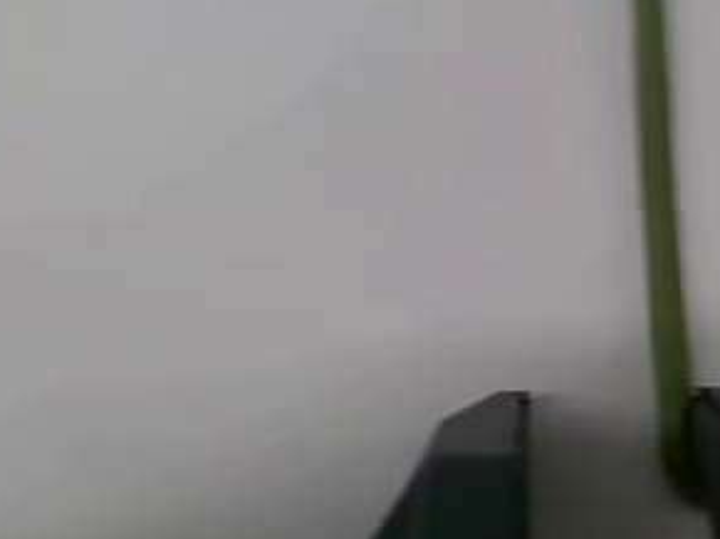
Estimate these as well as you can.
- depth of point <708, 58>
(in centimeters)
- 10.7 centimeters.
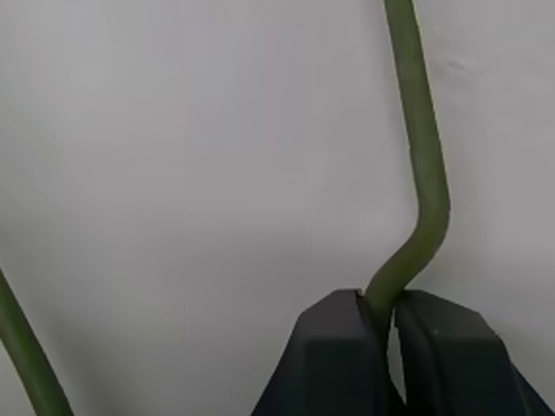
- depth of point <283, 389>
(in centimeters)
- 7.3 centimeters.
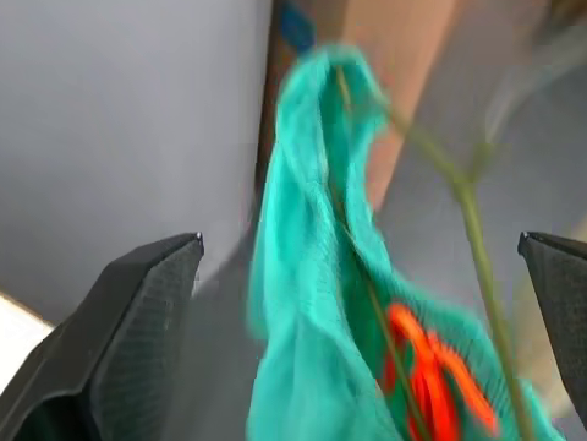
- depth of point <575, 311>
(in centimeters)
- 8.5 centimeters.
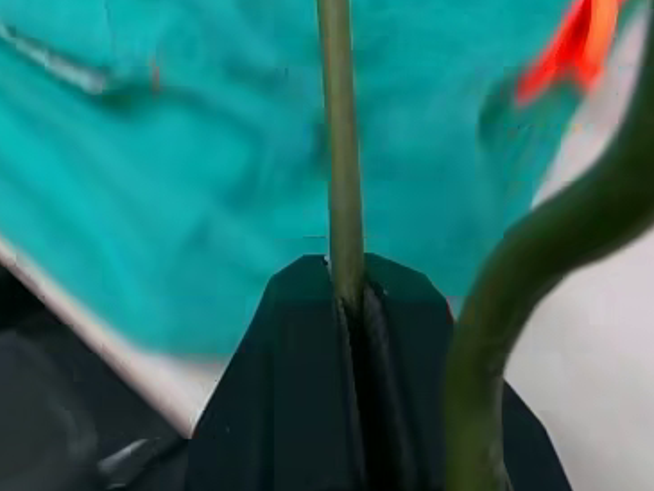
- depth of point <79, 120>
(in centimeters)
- 16.7 centimeters.
